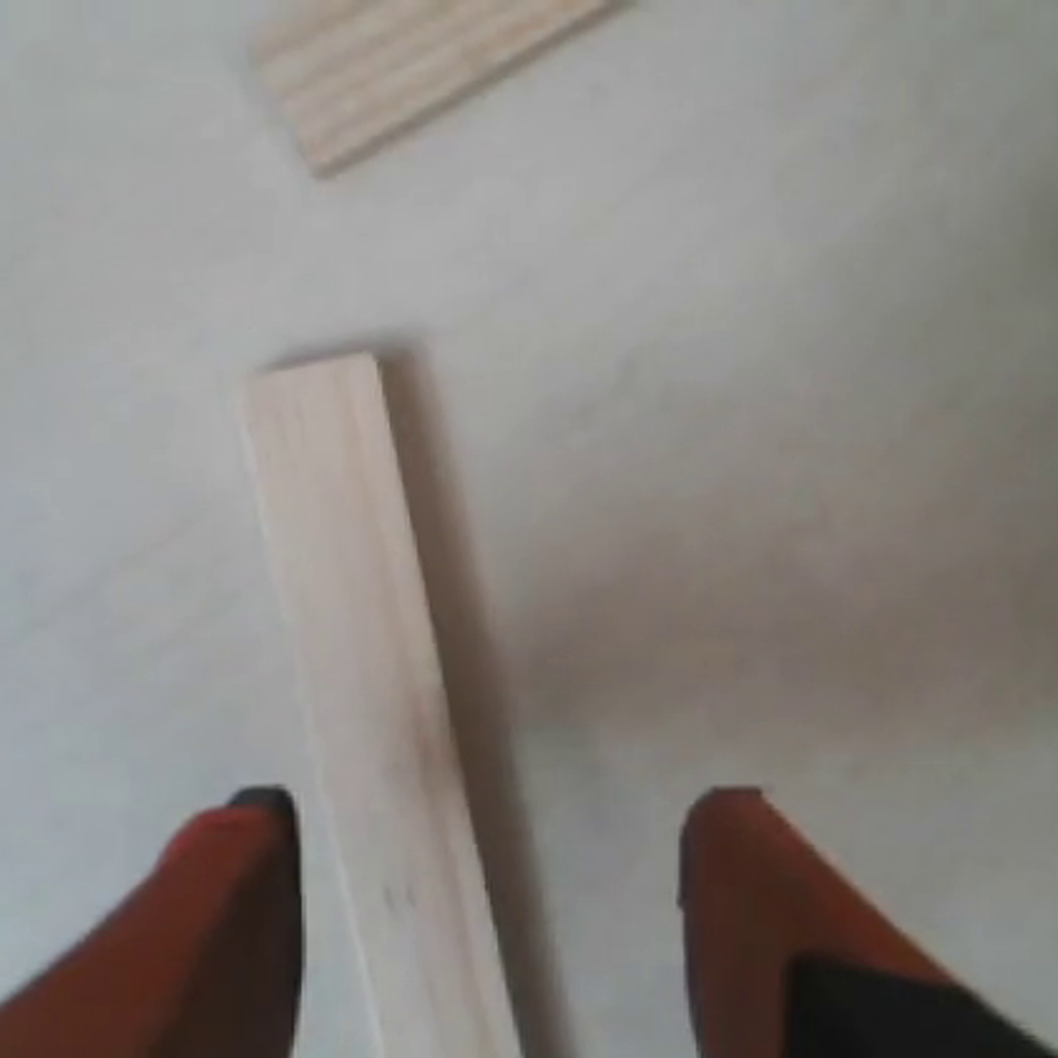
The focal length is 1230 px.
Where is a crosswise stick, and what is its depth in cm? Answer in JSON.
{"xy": [332, 503], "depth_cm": 15.2}
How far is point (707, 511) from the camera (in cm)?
15.5
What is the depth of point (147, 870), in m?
0.15
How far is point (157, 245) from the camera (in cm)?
15.2
